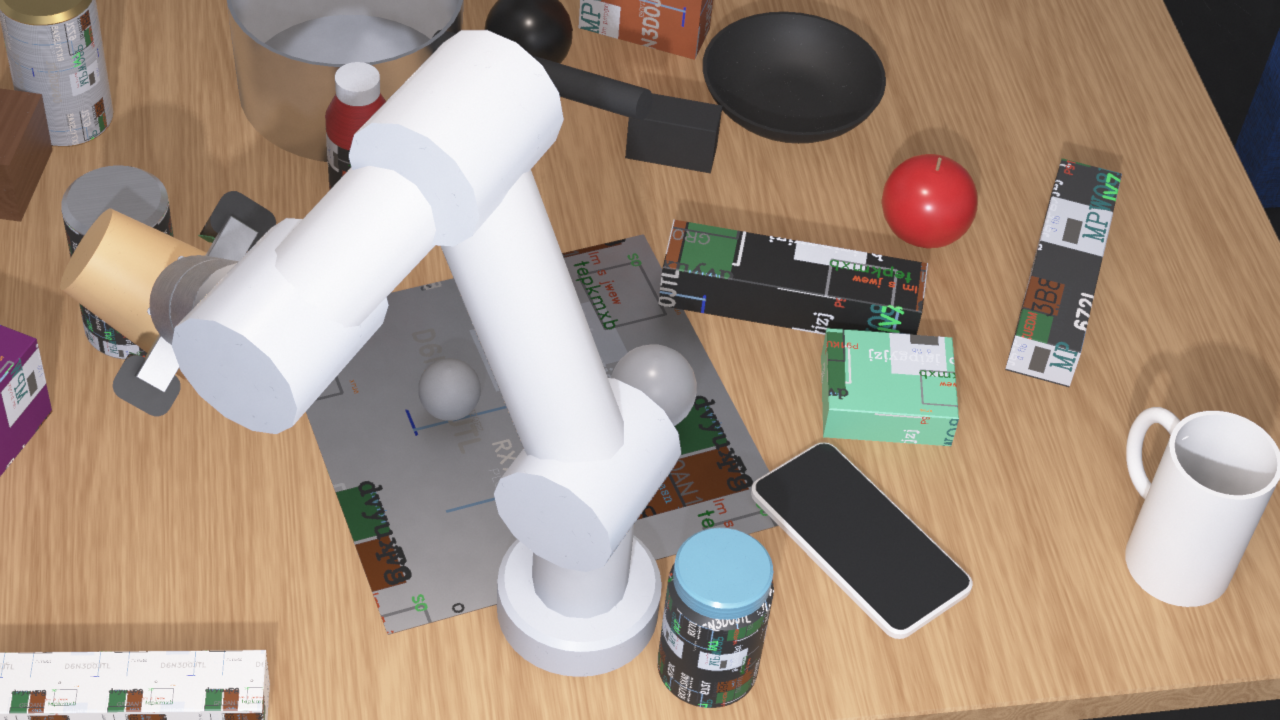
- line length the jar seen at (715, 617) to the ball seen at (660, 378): 0.22m.
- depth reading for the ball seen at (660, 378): 1.37m.
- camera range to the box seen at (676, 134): 1.55m.
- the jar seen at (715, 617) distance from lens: 1.20m.
